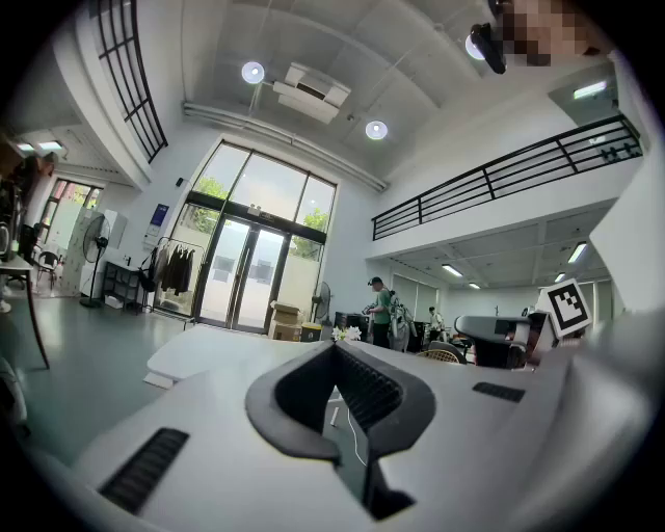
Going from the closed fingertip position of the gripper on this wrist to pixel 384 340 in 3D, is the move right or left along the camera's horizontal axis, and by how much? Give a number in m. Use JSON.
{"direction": "right", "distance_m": 1.100}

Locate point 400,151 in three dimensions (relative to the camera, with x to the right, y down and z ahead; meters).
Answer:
(2.011, -3.405, 3.838)

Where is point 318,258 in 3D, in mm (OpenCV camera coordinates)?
(-359, -195, 3972)

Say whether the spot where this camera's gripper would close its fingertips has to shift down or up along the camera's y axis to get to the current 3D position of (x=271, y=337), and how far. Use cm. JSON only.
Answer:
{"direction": "down", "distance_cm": 125.5}

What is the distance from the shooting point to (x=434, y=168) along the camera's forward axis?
298.9 cm

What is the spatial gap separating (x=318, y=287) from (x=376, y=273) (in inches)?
68.80

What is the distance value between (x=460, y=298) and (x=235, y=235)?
26.872 ft

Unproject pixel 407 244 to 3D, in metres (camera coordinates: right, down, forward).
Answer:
(1.606, -0.454, 3.156)

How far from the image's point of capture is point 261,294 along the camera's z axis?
324.1 cm

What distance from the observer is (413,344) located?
444.1cm

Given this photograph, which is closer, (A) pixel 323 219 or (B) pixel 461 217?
(B) pixel 461 217

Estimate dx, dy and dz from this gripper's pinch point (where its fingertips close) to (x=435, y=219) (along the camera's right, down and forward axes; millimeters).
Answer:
(2004, -955, 2572)

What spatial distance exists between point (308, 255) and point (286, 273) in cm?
71.9

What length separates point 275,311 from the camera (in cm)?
293.2

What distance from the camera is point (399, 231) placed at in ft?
11.896

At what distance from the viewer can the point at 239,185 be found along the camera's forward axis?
10.576ft

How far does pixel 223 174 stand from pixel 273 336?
12.646ft

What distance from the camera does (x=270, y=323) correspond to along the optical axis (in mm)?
3025

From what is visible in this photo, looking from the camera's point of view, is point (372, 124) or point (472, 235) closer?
point (472, 235)

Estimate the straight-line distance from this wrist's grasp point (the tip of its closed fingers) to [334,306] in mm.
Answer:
3661

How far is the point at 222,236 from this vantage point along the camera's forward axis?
2.991m

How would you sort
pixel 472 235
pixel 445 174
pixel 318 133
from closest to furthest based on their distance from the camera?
pixel 472 235
pixel 445 174
pixel 318 133

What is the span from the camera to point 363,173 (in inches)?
161.92

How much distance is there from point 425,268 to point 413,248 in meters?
2.261

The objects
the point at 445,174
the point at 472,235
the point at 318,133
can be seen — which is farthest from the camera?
the point at 318,133

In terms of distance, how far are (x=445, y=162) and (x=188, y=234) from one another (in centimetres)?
589.0

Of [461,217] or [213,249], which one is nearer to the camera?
[461,217]
